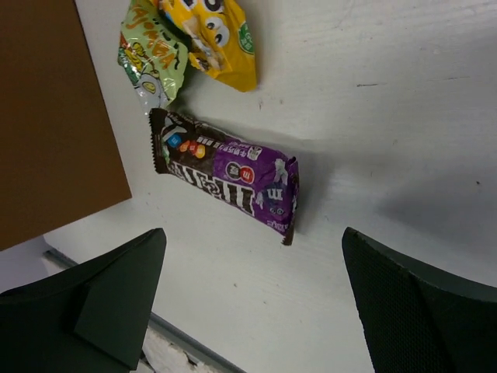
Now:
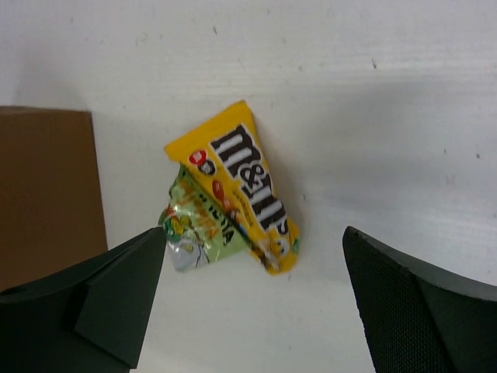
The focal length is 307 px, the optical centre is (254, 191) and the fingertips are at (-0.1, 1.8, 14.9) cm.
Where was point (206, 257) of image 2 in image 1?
[165, 94]
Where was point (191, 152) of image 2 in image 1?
out of view
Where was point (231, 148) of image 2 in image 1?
out of view
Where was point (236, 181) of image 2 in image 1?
out of view
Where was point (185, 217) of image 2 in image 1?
[137, 45]
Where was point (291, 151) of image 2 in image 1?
out of view
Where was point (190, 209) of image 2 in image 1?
[139, 31]
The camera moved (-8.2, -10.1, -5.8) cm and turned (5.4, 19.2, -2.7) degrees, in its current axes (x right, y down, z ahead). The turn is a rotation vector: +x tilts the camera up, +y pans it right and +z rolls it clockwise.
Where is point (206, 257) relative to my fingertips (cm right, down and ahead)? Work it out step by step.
Same point in image 1: (165, 94)
Lens distortion: small
Corrected for the turn = (165, 94) rotated by (-5.4, -19.2, 2.7) degrees = (46, 104)
Disparity in x = 46 - 206 = -160 px
Pixels from centre = 46 - 254 = -208 px
Depth = (focal length × move right - pixels from centre × move ahead) / disparity = (307 × (-8.2) - (-208) × (-5.8)) / (-160) = (-2517.4 - 1206.4) / (-160) = -3723.8 / (-160) = 23.3 cm
Right of the camera = (x - centre x) × depth / focal length = (206 - 254) × 23.3 / 307 = -3.6 cm
Down from the camera = (y - centre y) × depth / focal length = (257 - 191) × 23.3 / 307 = 5.0 cm
Offset = (right, down, depth) - fingertips = (-3.6, 5.0, 23.3) - (-0.1, 1.8, 14.9) = (-3.5, 3.2, 8.4) cm
If I closed now, would that point be between the fingertips? no
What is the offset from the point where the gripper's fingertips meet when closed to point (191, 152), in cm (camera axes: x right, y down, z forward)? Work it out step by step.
Same point in image 1: out of view, so can't triangulate
Depth by eye ≈ 20.0 cm
Right of the camera = (x - centre x) × depth / focal length = (191 - 254) × 20.0 / 307 = -4.1 cm
Down from the camera = (y - centre y) × depth / focal length = (152 - 191) × 20.0 / 307 = -2.5 cm
Offset = (right, down, depth) - fingertips = (-4.1, -2.5, 20.0) - (-0.1, 1.8, 14.9) = (-4.0, -4.3, 5.1) cm
If I closed now, would that point be between the fingertips? no
